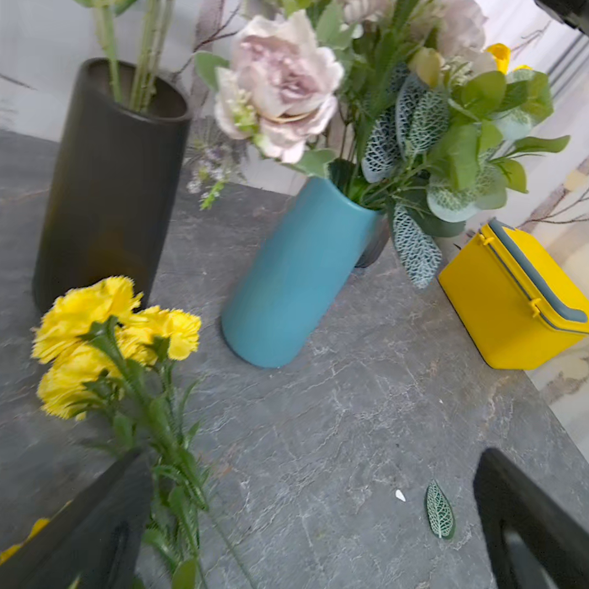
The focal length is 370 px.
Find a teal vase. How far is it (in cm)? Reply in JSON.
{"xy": [284, 296], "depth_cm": 34.3}
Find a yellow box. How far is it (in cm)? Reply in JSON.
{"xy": [523, 307], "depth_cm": 59.5}
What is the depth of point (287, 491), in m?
0.334
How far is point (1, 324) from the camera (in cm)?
30.4
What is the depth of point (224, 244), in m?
0.502
